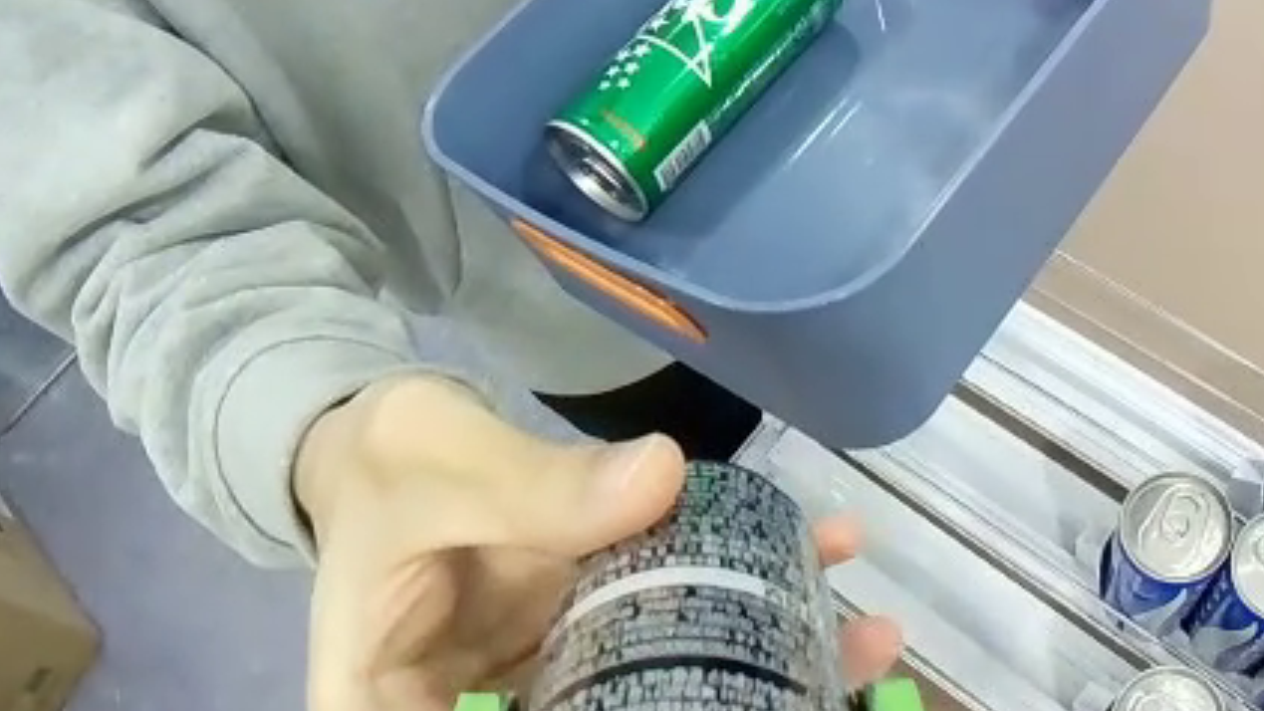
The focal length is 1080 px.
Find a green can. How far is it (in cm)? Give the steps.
Pixel: (697, 67)
Edge pixels: (653, 19), (745, 109)
Apparent size = √((745 - 653)² + (109 - 19)²) = 129 px
Actual size ≈ 4.9 cm
Distance = focal length · actual size / apparent size = 1080 · 4.9 / 129 = 41.0 cm
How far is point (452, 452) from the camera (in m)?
0.223
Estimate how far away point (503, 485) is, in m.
0.207
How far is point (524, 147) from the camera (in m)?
0.406
